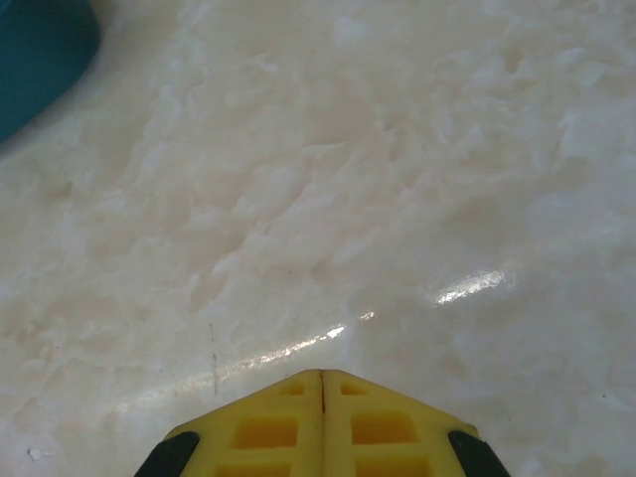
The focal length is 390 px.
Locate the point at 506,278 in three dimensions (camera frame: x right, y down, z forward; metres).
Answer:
(0.091, 0.017, 0.188)

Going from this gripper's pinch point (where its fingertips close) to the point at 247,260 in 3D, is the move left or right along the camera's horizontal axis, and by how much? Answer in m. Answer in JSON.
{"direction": "left", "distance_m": 0.039}

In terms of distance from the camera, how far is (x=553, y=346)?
0.592ft

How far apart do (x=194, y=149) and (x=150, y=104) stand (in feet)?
0.143

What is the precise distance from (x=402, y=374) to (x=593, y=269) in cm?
10.2

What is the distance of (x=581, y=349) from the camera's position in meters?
0.178

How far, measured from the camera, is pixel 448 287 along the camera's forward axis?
192mm

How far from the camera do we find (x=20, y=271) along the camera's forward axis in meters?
0.238

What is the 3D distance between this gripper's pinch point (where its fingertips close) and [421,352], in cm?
11.1

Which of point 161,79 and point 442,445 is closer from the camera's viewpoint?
point 442,445

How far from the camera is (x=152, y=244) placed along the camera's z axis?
22.4cm

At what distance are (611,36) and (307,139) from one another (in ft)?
0.531

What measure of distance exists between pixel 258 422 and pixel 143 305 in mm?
173

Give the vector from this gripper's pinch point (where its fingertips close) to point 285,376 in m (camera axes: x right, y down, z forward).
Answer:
(-0.017, 0.033, 0.107)

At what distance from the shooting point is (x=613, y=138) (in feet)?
0.617

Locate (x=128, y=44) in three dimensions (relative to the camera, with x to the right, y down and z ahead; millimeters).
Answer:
(-121, -127, 247)

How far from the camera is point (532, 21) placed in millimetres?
203

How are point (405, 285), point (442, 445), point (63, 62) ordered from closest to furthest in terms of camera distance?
point (442, 445) → point (405, 285) → point (63, 62)

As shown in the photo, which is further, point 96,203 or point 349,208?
point 96,203

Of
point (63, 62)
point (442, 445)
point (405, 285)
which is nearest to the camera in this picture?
point (442, 445)

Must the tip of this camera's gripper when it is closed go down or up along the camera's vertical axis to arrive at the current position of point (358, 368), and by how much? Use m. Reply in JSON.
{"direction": "down", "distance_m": 0.027}

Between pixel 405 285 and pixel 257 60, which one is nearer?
pixel 405 285

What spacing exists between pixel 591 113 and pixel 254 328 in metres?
0.202

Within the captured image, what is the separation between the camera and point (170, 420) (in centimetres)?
20.8

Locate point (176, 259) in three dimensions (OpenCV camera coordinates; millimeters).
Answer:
(-80, 10, 220)

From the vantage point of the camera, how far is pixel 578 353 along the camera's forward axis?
17.8cm
